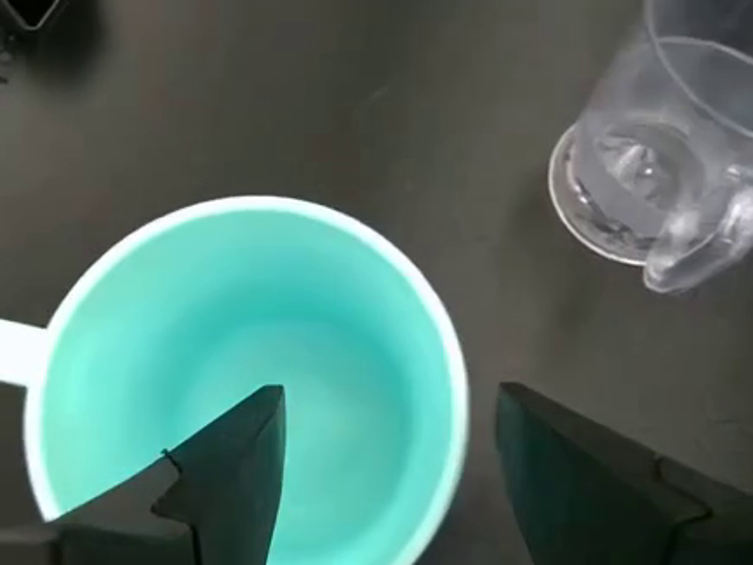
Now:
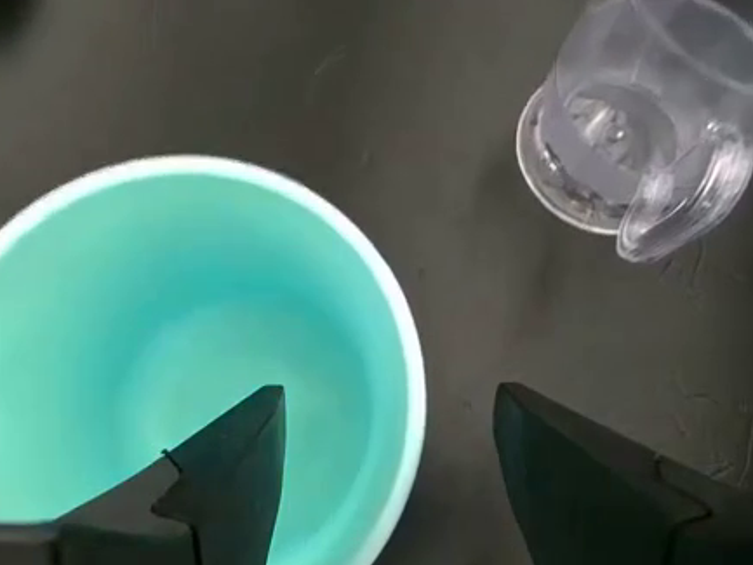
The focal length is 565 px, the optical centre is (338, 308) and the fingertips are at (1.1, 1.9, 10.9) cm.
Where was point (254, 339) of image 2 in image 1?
[301, 355]
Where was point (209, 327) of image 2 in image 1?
[261, 343]
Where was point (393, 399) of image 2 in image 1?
[439, 416]
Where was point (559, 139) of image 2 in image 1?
[589, 176]
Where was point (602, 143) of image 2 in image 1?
[631, 179]
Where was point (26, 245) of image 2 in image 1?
[119, 272]
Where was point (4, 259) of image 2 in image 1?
[100, 283]
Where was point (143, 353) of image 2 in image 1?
[207, 367]
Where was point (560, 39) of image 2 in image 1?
[591, 83]
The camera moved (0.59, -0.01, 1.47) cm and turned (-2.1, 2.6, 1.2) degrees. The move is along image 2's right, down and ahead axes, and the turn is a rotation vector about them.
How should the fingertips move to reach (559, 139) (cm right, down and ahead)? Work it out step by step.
Same point in image 1: (589, 176)
Lens distortion: small
With the camera's turn undone = (589, 176) rotated by (2.1, -2.6, -1.2) degrees = (558, 152)
Shift in y = 152 - 139 = 13 px
Pixels from centre = 152 - 308 = -156 px
Depth = (focal length * move down - pixels from centre * move ahead) / shift = (565 * (-0.01) - (-156) * 1.47) / 13 = (-5.65 - (-229.32)) / 13 = 223.67 / 13 = 17.2 cm
Right of the camera = (x - centre x) * depth / focal length = (559 - 338) * 17.2 / 565 = 6.7 cm
Down from the camera = (y - centre y) * depth / focal length = (139 - 308) * 17.2 / 565 = -5.1 cm
From the fingertips = (right, down, depth) - fingertips = (6.7, -5.1, 17.2) - (1.1, 1.9, 10.9) = (5.6, -7.0, 6.3) cm
Between the fingers? no
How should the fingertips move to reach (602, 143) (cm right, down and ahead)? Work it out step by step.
Same point in image 1: (631, 179)
Lens distortion: small, but the point shifts too little to triangulate reliably
Depth: about 16.8 cm
Right of the camera = (x - centre x) * depth / focal length = (602 - 338) * 16.8 / 565 = 7.8 cm
Down from the camera = (y - centre y) * depth / focal length = (143 - 308) * 16.8 / 565 = -4.9 cm
From the fingertips = (right, down, depth) - fingertips = (7.8, -4.9, 16.8) - (1.1, 1.9, 10.9) = (6.7, -6.8, 5.9) cm
Between the fingers? no
